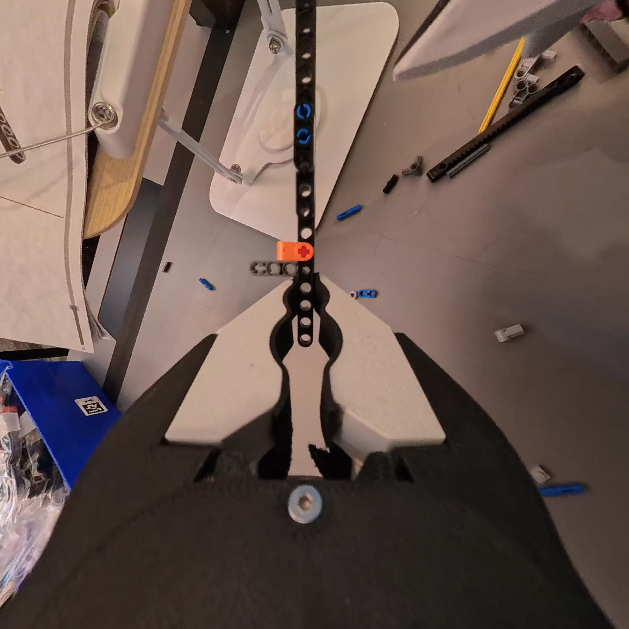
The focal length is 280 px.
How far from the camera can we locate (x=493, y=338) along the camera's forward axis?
0.693ft

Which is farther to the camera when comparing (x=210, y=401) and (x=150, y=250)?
(x=150, y=250)

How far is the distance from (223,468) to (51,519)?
0.470m

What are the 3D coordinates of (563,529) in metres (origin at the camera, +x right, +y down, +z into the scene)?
(0.162, 0.139, 0.193)

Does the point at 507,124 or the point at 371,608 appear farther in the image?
the point at 507,124

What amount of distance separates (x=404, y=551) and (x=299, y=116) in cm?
12.2

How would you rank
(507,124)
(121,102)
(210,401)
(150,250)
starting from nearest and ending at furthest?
(210,401) < (121,102) < (507,124) < (150,250)

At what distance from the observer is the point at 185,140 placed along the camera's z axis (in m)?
0.211

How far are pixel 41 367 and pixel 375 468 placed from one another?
589 mm

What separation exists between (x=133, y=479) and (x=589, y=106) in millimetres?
304

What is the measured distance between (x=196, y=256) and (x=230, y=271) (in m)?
0.065

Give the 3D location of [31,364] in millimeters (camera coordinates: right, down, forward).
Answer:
(-449, 76, 435)

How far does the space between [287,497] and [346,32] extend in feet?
1.215

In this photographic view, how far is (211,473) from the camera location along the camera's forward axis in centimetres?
6.0

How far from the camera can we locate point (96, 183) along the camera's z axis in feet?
0.515

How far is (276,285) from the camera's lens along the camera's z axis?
0.303m

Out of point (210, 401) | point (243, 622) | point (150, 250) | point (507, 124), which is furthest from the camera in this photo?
point (150, 250)

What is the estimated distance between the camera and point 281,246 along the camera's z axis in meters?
0.117

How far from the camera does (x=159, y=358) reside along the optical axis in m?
0.395

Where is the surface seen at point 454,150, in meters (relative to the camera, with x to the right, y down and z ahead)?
(0.110, -0.131, 0.222)

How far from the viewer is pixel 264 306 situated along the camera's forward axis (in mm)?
108

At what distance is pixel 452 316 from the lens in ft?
0.733
